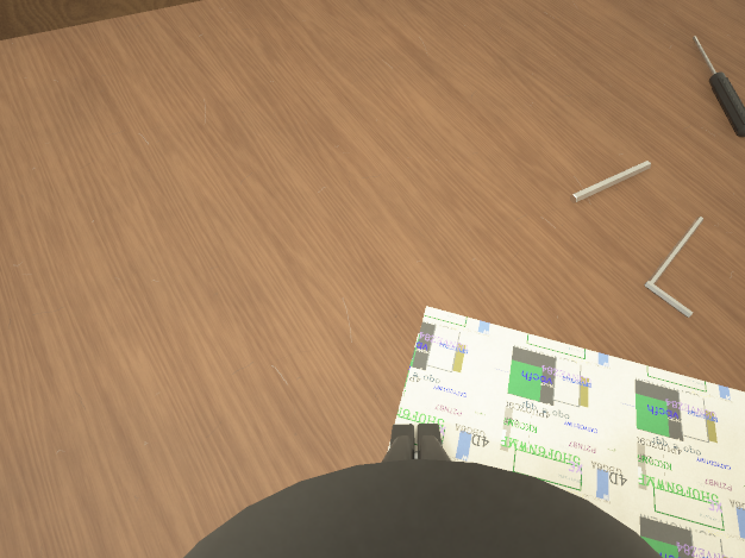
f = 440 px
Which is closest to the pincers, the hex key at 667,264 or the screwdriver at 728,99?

The nearer one: the hex key.

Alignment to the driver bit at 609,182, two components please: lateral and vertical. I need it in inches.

Translate 5.1 inches to the right and 4.7 inches up.

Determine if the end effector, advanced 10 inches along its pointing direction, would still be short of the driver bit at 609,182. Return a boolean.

False

